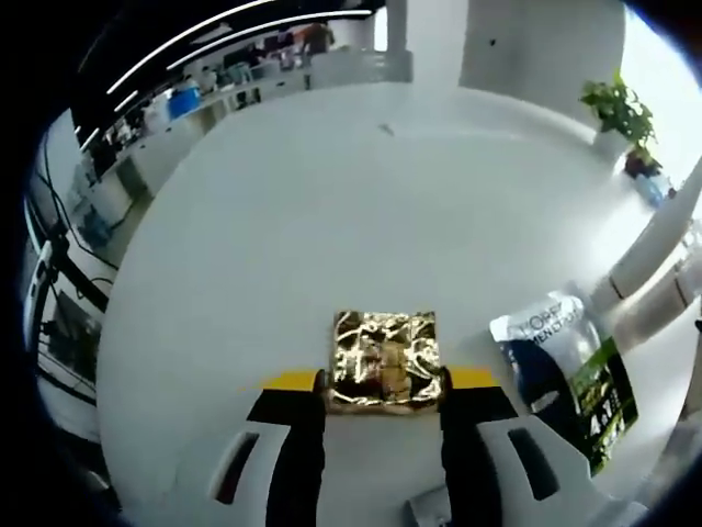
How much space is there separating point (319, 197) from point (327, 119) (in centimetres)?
27.3

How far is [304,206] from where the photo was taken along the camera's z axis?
8.30 inches

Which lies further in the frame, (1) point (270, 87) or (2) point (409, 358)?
(1) point (270, 87)

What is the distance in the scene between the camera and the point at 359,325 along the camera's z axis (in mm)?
134

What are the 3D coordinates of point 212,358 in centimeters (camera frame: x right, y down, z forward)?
(-11.3, 6.1, 12.5)

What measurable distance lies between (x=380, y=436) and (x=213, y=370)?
11.6 centimetres

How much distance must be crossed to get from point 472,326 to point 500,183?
0.193m

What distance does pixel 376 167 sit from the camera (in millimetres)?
251

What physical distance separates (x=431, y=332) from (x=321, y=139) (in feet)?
1.035

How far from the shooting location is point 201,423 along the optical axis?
9.6cm

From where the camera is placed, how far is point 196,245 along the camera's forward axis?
0.189 meters

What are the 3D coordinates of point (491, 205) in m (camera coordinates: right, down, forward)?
(0.120, -0.066, 0.210)

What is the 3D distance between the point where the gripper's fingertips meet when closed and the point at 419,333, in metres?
0.033

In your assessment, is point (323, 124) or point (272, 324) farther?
point (323, 124)

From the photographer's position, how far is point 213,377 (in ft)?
0.384

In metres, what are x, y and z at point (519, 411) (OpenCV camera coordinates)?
(0.088, 0.085, 0.101)

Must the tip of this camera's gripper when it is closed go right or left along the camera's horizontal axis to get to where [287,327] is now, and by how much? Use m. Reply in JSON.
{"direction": "left", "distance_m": 0.053}

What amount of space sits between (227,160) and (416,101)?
0.451 m

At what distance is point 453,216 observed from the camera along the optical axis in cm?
19.9

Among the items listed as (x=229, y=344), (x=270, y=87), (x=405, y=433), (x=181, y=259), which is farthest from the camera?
(x=270, y=87)

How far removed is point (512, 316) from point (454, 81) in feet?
9.553

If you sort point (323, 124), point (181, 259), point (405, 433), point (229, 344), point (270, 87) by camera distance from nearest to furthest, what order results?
point (405, 433), point (229, 344), point (181, 259), point (323, 124), point (270, 87)

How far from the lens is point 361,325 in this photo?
13.4 cm

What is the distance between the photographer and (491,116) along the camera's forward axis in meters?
0.427

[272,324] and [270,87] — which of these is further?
[270,87]

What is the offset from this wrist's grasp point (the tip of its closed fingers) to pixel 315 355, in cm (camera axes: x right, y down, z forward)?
(-3.3, 0.1, 0.6)

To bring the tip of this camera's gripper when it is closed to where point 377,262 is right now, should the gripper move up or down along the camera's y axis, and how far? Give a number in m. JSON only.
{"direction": "up", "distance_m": 0.056}
